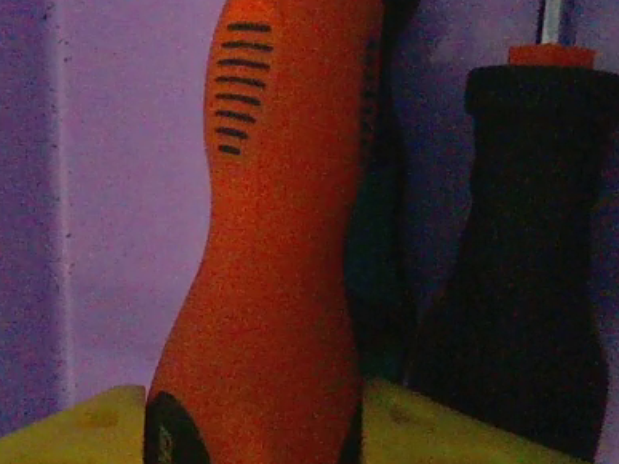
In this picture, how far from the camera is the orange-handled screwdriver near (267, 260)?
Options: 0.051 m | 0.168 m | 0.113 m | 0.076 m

0.076 m

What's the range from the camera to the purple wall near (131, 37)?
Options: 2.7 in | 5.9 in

5.9 in

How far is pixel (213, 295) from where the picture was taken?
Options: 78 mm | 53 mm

78 mm

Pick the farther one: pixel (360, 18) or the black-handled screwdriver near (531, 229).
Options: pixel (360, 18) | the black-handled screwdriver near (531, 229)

the black-handled screwdriver near (531, 229)

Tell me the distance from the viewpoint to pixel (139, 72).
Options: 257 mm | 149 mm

149 mm

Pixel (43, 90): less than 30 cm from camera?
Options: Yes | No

Yes

